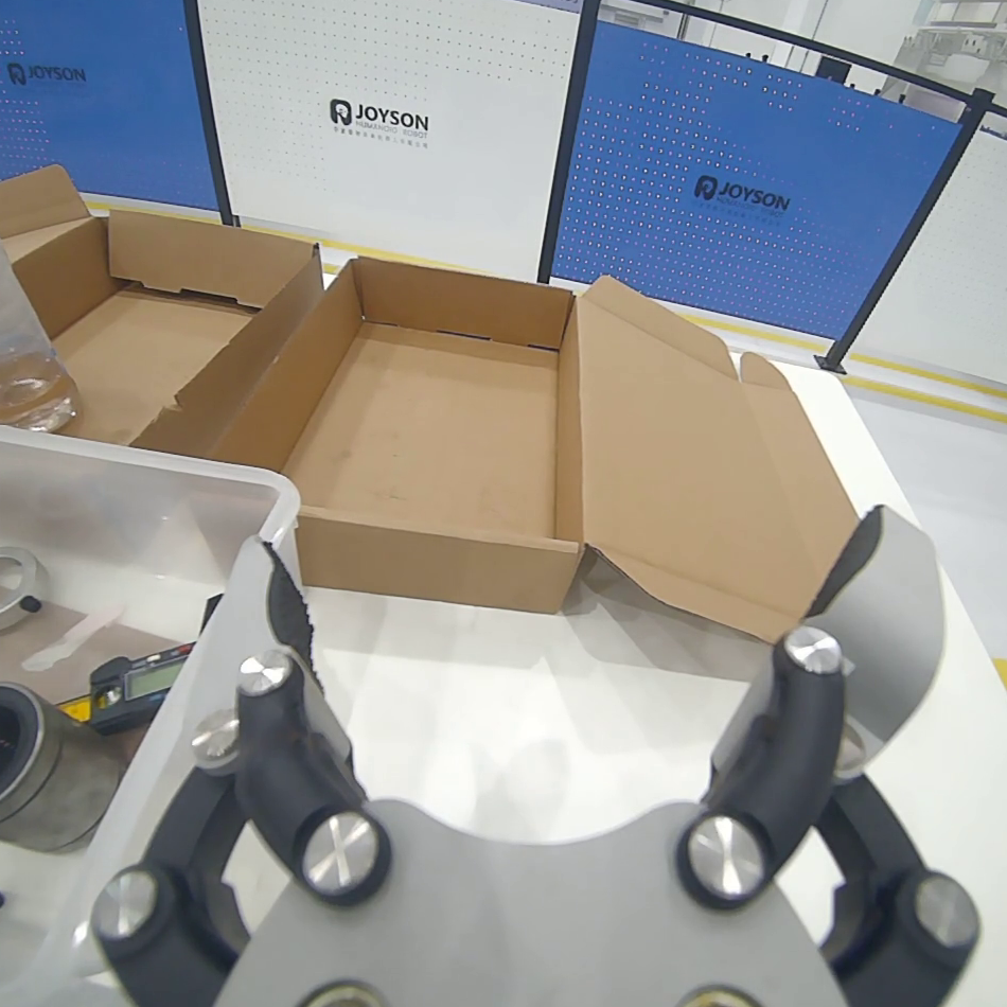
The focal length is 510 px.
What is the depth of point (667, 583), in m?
0.278
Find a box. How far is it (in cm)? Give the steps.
Location: (461, 431)
Edges: (180, 398), (835, 477)
Span in pixels = √((835 − 180)² + (477 − 398)²) = 660 px
True span ≈ 51.9 cm
Depth = focal length × true span ÷ span in pixels = 510 × 51.9 ÷ 660 = 40.1 cm
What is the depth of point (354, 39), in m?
1.778
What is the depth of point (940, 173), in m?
1.841
